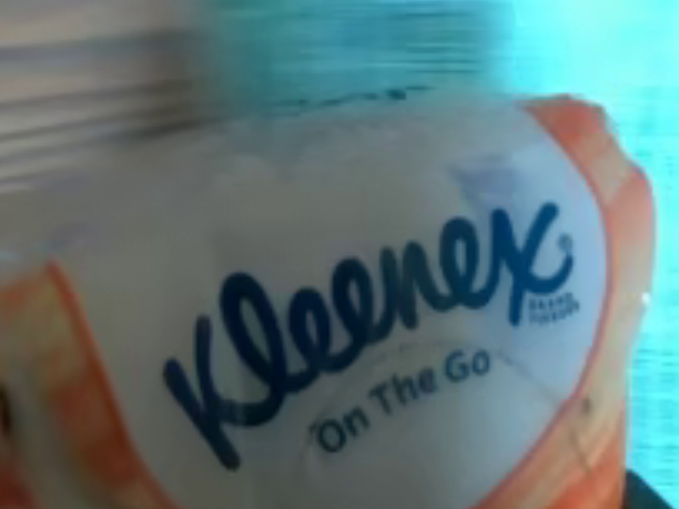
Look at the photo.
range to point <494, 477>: 7 cm.
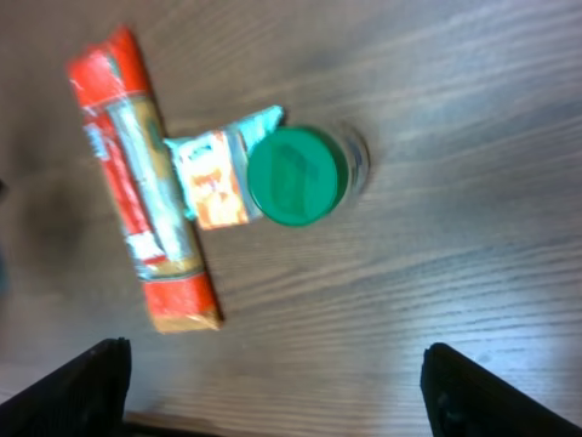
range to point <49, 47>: 43 cm.
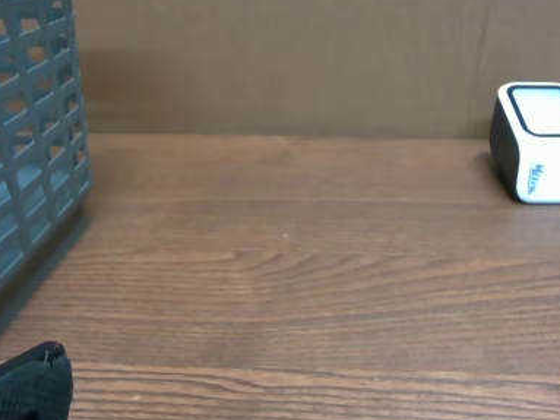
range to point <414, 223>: 44 cm.
